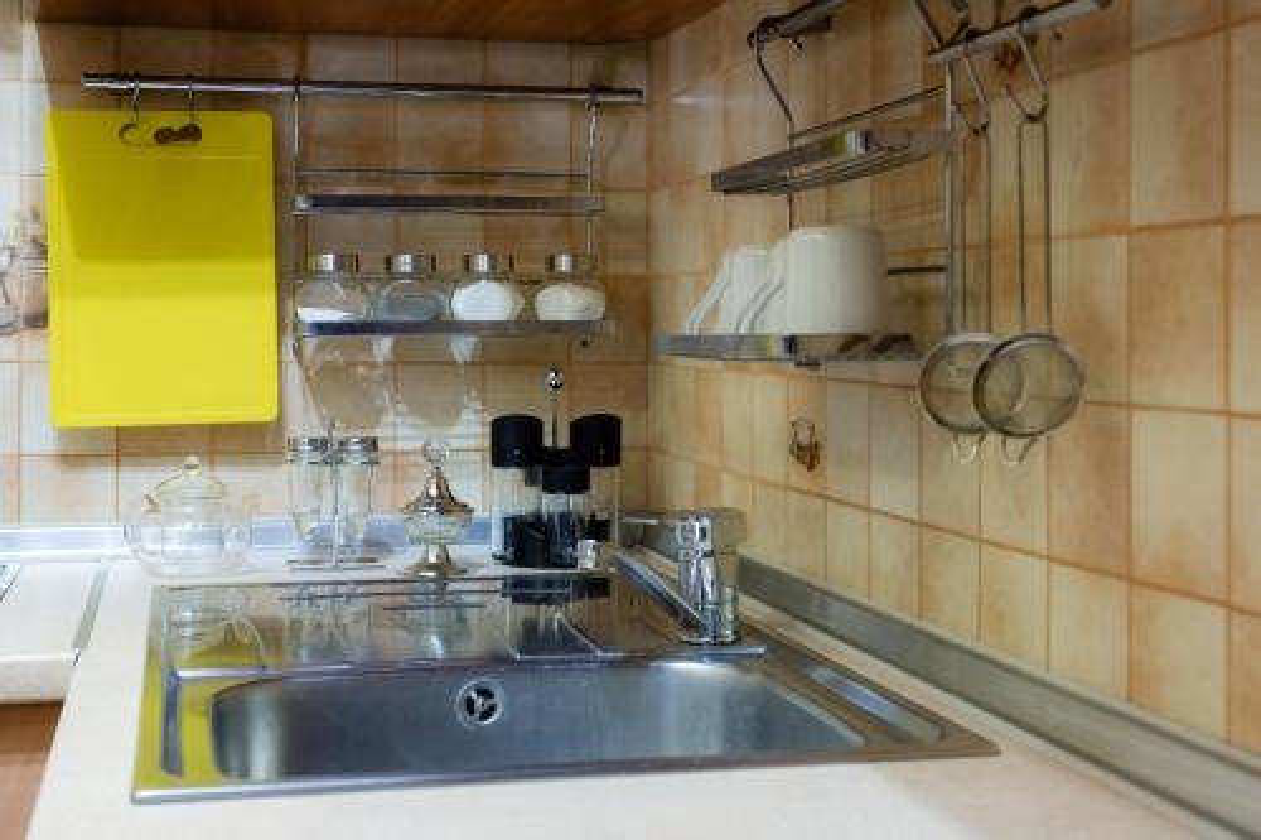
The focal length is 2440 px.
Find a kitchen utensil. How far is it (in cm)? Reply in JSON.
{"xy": [1030, 359], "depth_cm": 157.4}
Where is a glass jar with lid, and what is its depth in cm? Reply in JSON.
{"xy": [412, 291], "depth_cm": 226.6}
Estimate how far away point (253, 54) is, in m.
2.357
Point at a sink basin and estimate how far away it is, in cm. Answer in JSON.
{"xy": [482, 687], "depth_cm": 189.6}
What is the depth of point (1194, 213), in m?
1.521
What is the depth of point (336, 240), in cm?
237.5
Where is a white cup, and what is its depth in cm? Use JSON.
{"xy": [823, 283], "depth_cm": 171.7}
